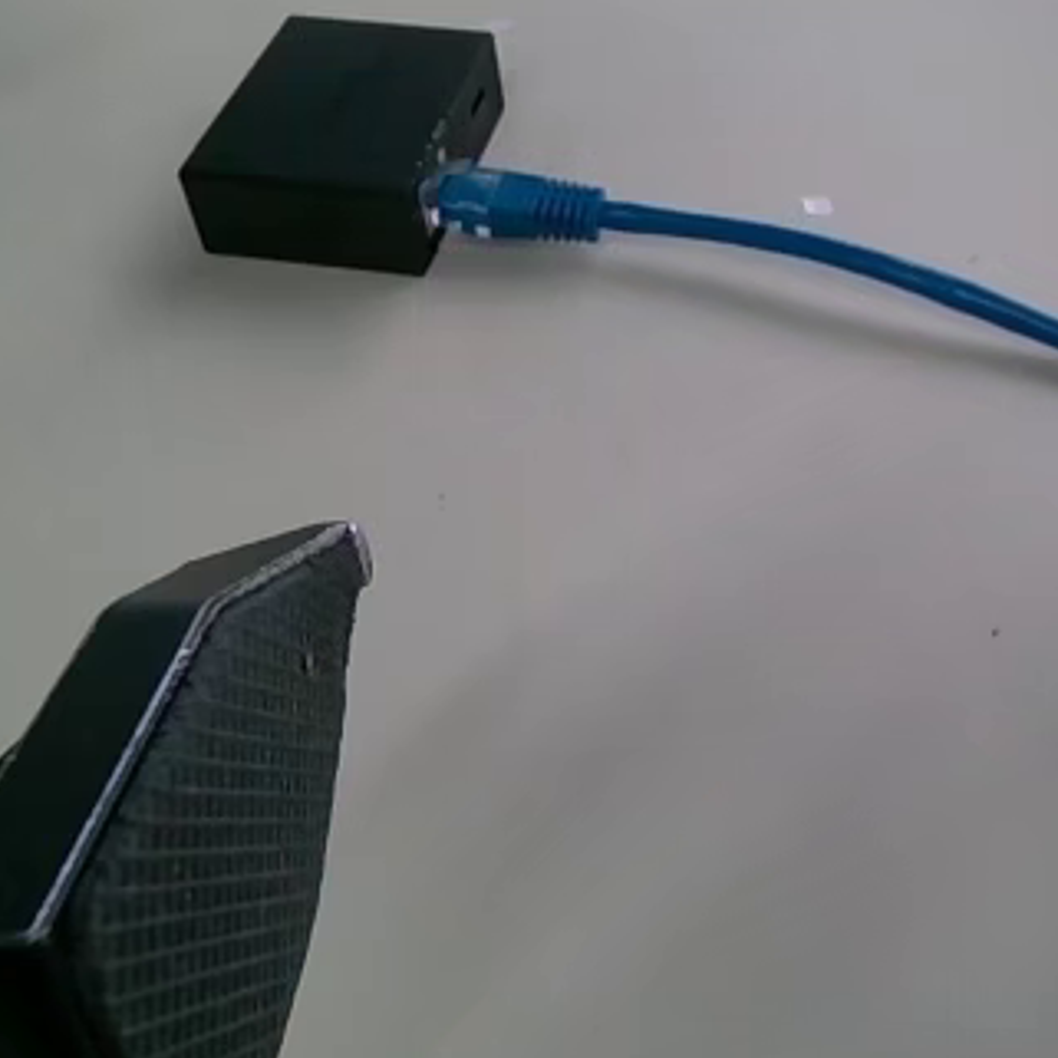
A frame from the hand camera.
Edge to edge, how wide is the small black box seen at 347,113? A rough figure will do. Just about 5 cm.
